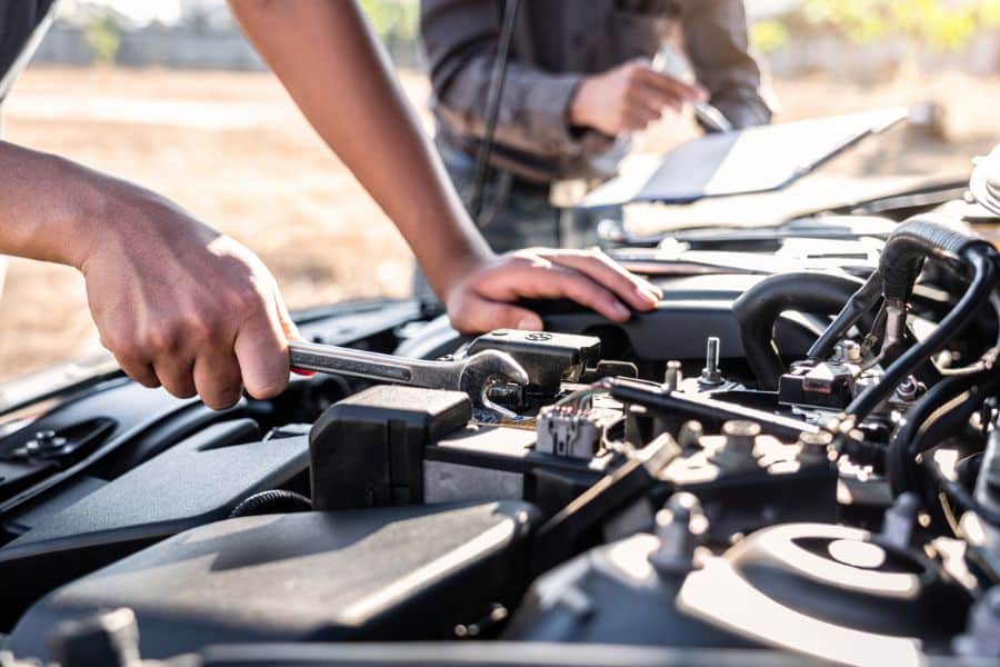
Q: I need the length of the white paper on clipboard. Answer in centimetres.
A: It's 34.4 centimeters long.
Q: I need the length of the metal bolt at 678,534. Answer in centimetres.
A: It's 4.0 centimeters long.
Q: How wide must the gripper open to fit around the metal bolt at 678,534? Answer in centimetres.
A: Probably around 2.2 centimeters.
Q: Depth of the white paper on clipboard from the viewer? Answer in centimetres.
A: Maybe 158.6 centimeters.
